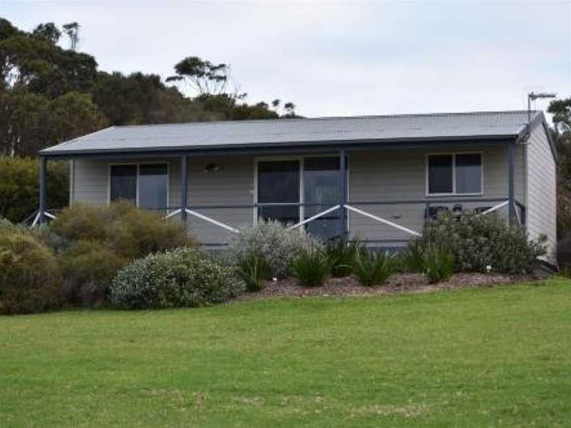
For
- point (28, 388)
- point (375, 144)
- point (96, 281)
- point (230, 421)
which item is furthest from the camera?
point (375, 144)

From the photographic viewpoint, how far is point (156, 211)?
904 inches

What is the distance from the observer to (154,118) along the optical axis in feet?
167

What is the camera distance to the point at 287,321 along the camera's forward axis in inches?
577

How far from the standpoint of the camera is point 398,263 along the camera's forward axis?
19094 mm

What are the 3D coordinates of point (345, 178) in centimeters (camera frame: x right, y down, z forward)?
(140, -84, 2283)

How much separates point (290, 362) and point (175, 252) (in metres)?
7.58

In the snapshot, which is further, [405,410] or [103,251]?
[103,251]

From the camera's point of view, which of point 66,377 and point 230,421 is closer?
point 230,421

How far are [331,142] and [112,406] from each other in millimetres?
13105

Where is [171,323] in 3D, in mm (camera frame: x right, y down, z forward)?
(-1712, 1653, 14781)

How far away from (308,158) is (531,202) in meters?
5.38

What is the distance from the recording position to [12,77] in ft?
177

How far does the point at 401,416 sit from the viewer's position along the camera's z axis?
8.23 m

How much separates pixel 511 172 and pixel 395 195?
375cm

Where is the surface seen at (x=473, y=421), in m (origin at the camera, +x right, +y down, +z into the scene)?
(1.52, 1.68, 7.96)

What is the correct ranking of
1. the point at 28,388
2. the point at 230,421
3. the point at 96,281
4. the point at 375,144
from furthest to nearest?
the point at 375,144 → the point at 96,281 → the point at 28,388 → the point at 230,421

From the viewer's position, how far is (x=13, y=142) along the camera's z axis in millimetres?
44312

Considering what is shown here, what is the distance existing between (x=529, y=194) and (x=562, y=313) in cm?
893

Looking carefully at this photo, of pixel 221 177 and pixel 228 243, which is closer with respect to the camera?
pixel 228 243

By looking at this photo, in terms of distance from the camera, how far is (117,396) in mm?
9383

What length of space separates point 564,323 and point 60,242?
10.4 m

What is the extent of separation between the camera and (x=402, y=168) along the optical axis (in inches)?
915
